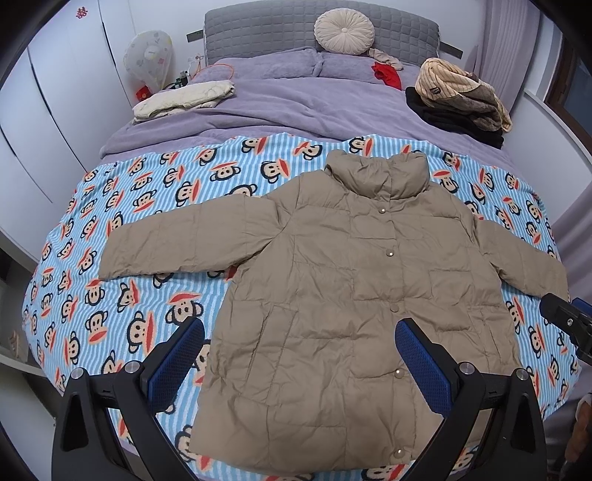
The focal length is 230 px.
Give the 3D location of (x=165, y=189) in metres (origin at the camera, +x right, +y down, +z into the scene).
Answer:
(-0.352, -0.168, 0.520)

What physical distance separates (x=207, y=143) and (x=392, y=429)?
32.62 inches

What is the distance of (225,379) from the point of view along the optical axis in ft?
0.93

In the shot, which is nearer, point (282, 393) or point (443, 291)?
point (282, 393)

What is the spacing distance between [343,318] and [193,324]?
25.5 cm

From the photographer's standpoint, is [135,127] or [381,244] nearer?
[381,244]

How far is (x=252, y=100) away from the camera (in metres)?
0.74

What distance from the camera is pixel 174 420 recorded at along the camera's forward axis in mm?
243

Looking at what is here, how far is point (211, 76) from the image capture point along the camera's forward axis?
988mm

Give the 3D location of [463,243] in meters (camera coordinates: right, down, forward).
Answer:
(0.345, -0.018, 0.383)

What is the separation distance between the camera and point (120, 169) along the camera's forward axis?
0.58 metres

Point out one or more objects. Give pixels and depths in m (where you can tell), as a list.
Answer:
- round cushion [343,31]
- purple duvet [281,103]: 0.699 m
- tan quilted puffer jacket [355,281]: 0.362 m
- blue striped monkey-print blanket [117,314]: 0.347 m
- folded cream garment [181,98]: 0.686 m

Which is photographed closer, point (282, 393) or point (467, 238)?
point (282, 393)

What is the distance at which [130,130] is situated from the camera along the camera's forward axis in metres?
0.68

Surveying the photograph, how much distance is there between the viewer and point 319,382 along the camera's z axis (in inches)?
10.83

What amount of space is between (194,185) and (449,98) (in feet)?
2.96

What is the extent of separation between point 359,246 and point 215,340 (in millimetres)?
289

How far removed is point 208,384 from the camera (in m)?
0.27
